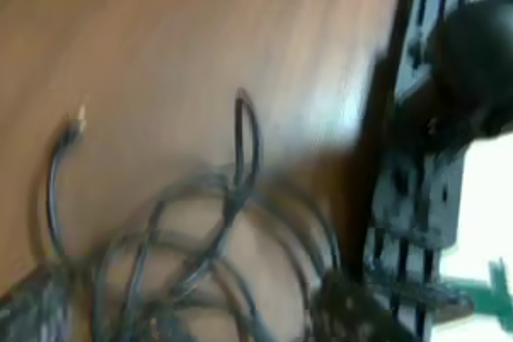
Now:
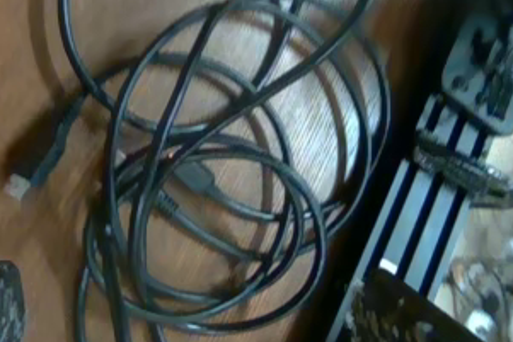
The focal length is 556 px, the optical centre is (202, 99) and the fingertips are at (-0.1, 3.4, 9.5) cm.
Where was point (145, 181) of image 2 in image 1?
out of view
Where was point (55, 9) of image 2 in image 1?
[45, 219]
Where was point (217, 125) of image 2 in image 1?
[185, 288]
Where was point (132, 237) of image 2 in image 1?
out of view
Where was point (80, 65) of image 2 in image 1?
[68, 257]
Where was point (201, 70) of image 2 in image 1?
[168, 244]
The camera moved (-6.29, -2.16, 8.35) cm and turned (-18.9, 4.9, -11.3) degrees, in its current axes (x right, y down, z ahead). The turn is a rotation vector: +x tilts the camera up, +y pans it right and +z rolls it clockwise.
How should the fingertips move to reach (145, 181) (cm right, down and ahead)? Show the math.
Same point in image 1: out of view, so can't triangulate
Depth ≈ 27.1 cm
Right of the camera = (x - centre x) * depth / focal length = (145 - 202) * 27.1 / 556 = -2.8 cm
Down from the camera = (y - centre y) * depth / focal length = (181 - 99) * 27.1 / 556 = 4.0 cm
From the fingertips = (right, down, depth) - fingertips = (-2.8, 4.0, 27.1) - (-0.1, 3.4, 9.5) = (-2.7, 0.6, 17.6) cm
Between the fingers? no
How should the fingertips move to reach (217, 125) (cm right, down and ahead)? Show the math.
Same point in image 1: (185, 288)
Lens distortion: small
With the camera's turn undone = (185, 288) rotated by (18.9, -4.9, 11.3) degrees = (122, 88)
Disparity in x = 122 - 217 = -95 px
Pixels from centre = 122 - 202 = -80 px
Depth = (focal length * move right - pixels from centre * move ahead) / disparity = (556 * (-6.29) - (-80) * 8.35) / (-95) = (-3497.24 - (-668)) / (-95) = -2829.24 / (-95) = 29.8 cm
Right of the camera = (x - centre x) * depth / focal length = (217 - 202) * 29.8 / 556 = 0.8 cm
Down from the camera = (y - centre y) * depth / focal length = (125 - 99) * 29.8 / 556 = 1.4 cm
From the fingertips = (right, down, depth) - fingertips = (0.8, 1.4, 29.8) - (-0.1, 3.4, 9.5) = (0.9, -2.0, 20.3) cm
Between the fingers? no
